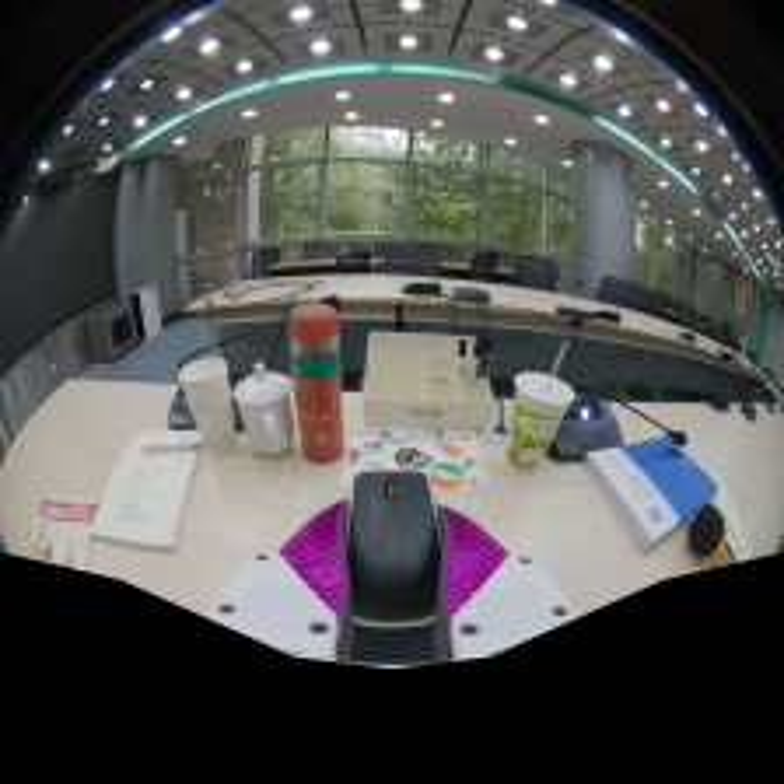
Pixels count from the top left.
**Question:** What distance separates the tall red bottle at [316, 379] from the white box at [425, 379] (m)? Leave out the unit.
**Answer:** 0.226

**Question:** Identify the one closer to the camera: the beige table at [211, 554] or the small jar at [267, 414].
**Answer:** beige table

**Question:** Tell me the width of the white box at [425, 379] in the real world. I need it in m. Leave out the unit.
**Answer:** 0.221

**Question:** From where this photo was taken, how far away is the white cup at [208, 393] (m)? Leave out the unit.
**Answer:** 0.383

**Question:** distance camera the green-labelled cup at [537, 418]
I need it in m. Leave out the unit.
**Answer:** 0.377

